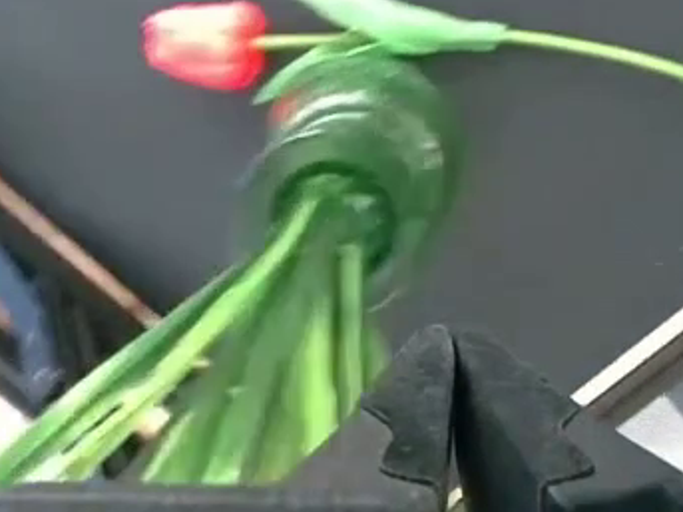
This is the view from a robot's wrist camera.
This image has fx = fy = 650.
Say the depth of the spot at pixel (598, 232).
0.279 metres
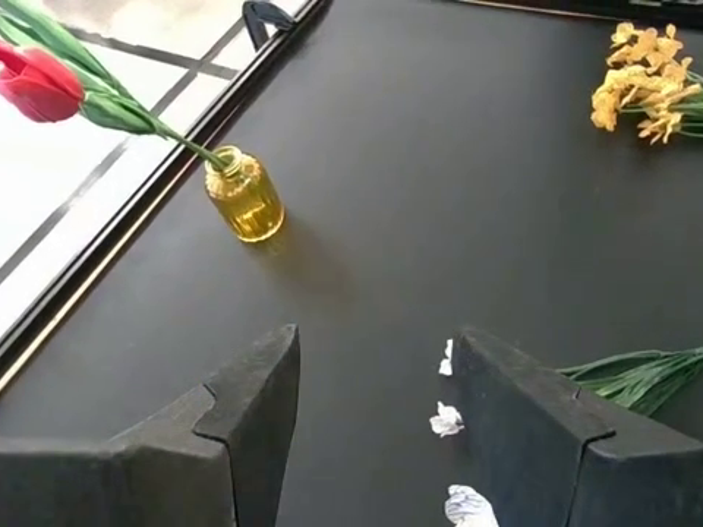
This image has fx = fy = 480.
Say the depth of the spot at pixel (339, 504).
0.354 metres
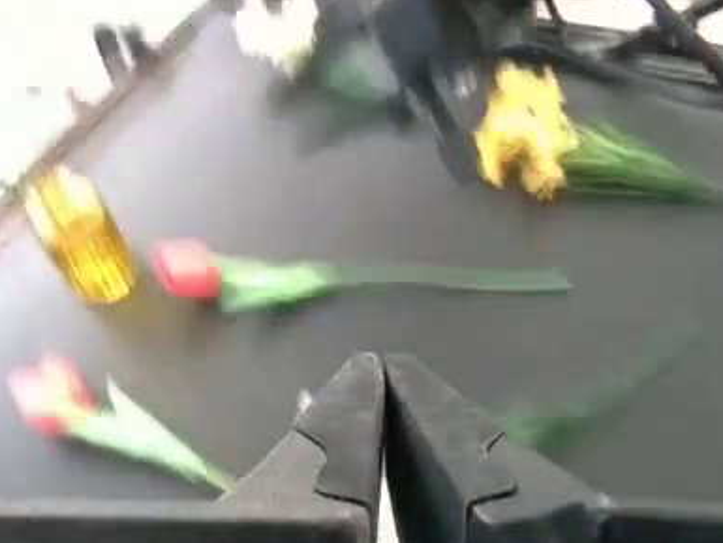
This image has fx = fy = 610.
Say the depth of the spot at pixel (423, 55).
0.308 metres
